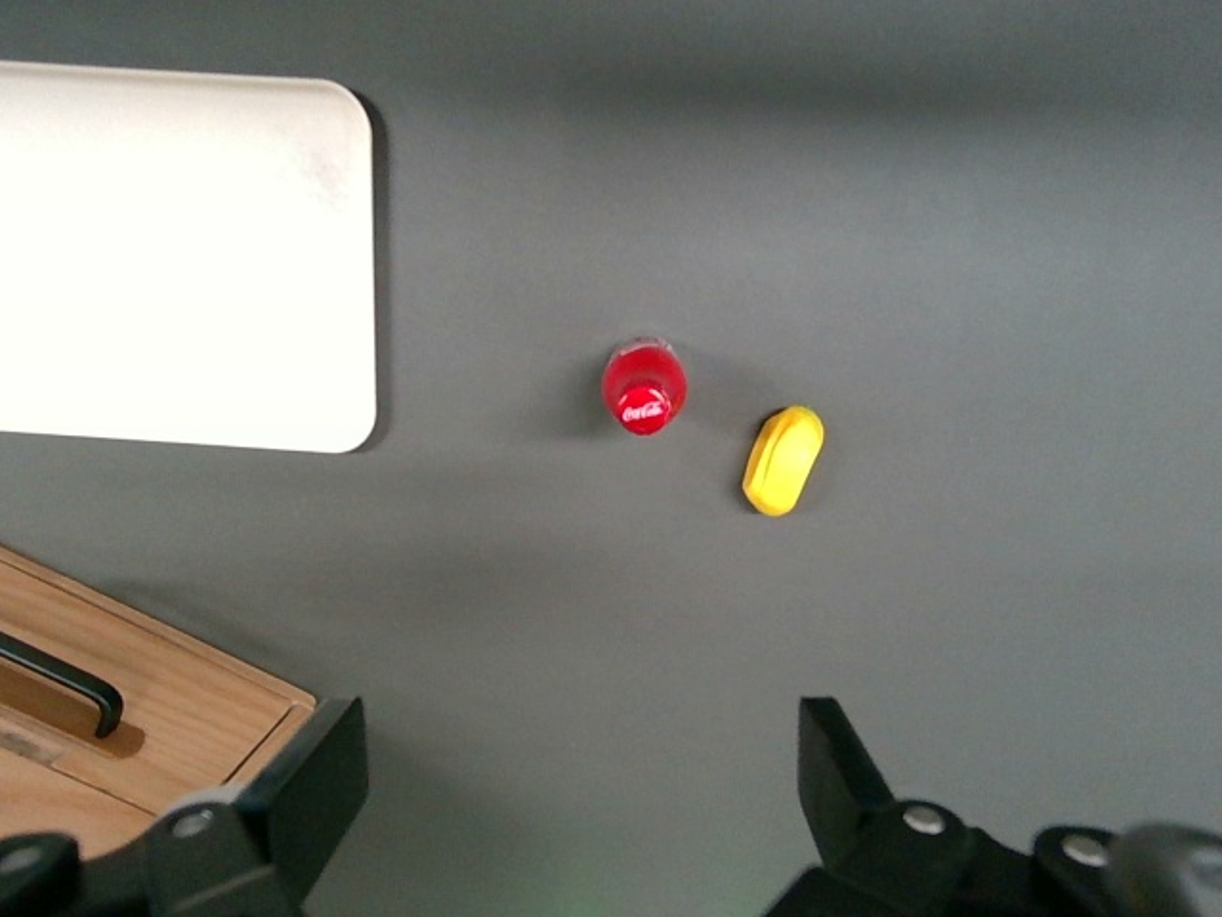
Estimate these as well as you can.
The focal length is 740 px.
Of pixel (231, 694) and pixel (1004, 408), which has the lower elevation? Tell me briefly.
Of pixel (231, 694) and pixel (1004, 408), pixel (1004, 408) is lower.
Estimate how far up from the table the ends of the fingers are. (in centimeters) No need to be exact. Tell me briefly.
The fingertips are 42 centimetres off the table.
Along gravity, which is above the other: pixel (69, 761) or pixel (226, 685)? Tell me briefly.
Of pixel (69, 761) and pixel (226, 685), pixel (69, 761) is higher.
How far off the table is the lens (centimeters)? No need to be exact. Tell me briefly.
The camera is 55 centimetres above the table.
